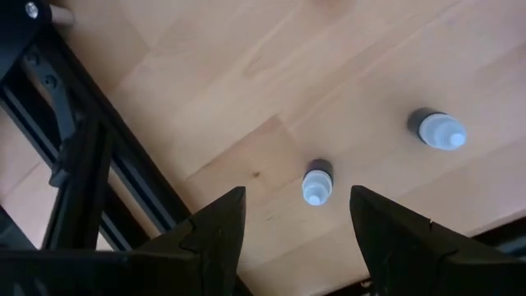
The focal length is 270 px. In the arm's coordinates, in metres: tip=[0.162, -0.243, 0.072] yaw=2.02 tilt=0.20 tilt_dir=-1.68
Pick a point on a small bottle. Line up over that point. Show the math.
Small bottle: at (316, 182)
Going straight down, the gripper lands at: (300, 149)
Gap right in the picture: about 0.012 m
Gap up in the picture: about -0.012 m
Picture right, in the arm's axes = (cos(yaw), sin(yaw)) = (cos(2.02), sin(2.02)) = (-0.434, 0.901)
Picture up, in the arm's axes = (-sin(yaw), cos(yaw)) = (-0.901, -0.434)
Move = gap right * picture right + gap up * picture up = 0.012 * (-0.434, 0.901) + (-0.012) * (-0.901, -0.434) = (0.006, 0.016) m
Goal = tip + move = (0.162, -0.243) + (0.006, 0.016) = (0.168, -0.227) m
Distance to move = sqrt(0.006^2 + 0.016^2) = 0.017 m
Lined up before the move (within 0.02 m)? 0.017 < 0.02, so yes
